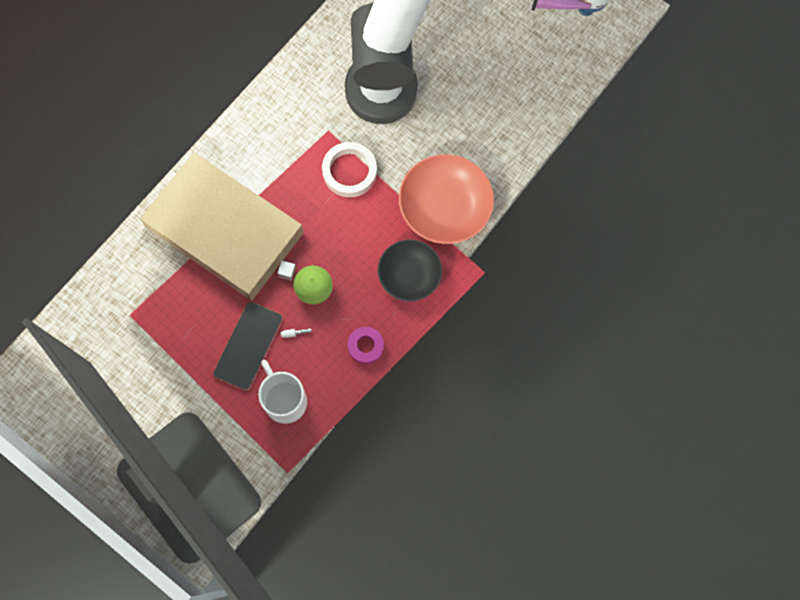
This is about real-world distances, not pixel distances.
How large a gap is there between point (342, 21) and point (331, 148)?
0.27 m

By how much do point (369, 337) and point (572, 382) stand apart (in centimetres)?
82.7

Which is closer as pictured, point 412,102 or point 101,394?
point 101,394

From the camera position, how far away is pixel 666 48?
8.687 ft

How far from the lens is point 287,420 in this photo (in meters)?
1.68

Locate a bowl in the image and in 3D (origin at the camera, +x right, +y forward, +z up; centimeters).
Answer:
(446, 199), at (8.8, 182.4, 18.9)

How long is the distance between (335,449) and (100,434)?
0.75m

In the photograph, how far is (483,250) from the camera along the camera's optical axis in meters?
2.48

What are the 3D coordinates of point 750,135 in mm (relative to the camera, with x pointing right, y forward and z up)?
(936, 2588, 439)

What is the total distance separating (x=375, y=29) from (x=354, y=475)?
1.13 metres

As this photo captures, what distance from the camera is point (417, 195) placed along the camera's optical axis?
5.970 ft

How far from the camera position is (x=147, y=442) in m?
1.55

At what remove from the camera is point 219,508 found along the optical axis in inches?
65.41

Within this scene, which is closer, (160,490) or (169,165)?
(160,490)

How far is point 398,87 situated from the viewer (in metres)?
1.74

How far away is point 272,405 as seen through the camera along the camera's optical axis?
5.626ft

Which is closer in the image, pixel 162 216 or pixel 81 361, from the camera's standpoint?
pixel 81 361

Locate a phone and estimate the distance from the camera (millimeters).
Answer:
(248, 346), 1737 millimeters

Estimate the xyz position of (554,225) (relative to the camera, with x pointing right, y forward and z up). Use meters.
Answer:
(0.400, 2.507, 0.193)
